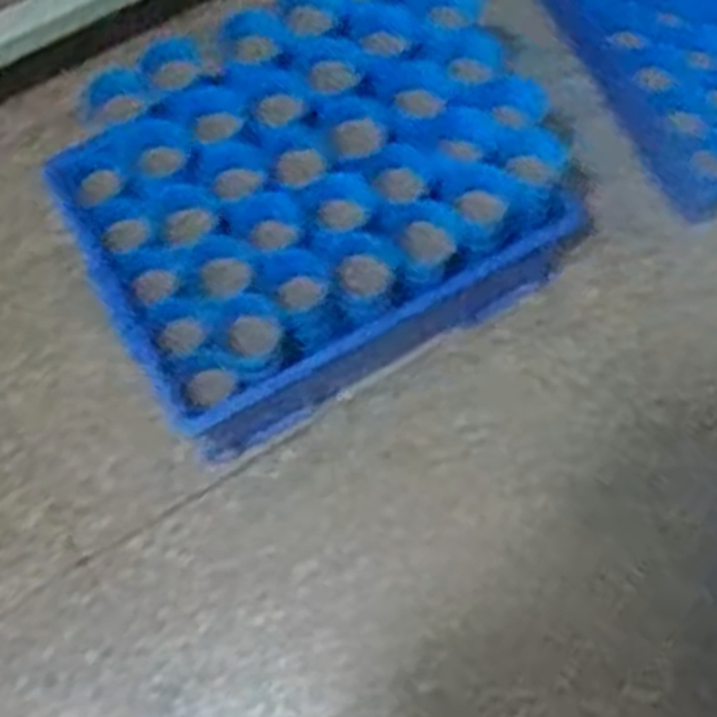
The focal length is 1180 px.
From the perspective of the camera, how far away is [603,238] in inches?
54.73

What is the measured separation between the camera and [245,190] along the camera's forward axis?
116.6 cm

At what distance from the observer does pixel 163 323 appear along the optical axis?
122.1 cm

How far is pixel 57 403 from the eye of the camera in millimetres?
1319

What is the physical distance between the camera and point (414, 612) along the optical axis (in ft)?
4.05

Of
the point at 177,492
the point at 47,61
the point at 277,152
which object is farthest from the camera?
the point at 47,61

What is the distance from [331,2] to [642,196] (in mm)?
486

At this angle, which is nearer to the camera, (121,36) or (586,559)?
(586,559)

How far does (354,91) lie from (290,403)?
0.34 m

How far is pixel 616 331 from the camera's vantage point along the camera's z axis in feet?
4.33

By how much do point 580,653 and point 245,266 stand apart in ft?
1.72

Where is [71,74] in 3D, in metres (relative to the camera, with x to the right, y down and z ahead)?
(-0.357, -0.354, 1.456)

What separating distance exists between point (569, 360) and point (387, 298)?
0.27m

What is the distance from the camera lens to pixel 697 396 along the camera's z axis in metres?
1.29

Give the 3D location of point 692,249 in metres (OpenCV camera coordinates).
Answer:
(0.394, -0.128, 1.374)

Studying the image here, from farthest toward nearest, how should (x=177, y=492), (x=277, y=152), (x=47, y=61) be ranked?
(x=47, y=61)
(x=177, y=492)
(x=277, y=152)

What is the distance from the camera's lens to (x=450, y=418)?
4.358 feet

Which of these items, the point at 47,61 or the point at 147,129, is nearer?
the point at 147,129

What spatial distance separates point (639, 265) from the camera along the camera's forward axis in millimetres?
1356

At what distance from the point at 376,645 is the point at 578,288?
0.46 m

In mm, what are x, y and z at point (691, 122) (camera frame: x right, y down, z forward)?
(409, -290, 1428)

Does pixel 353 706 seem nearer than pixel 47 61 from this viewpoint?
Yes

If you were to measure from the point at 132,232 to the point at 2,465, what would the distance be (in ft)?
0.98
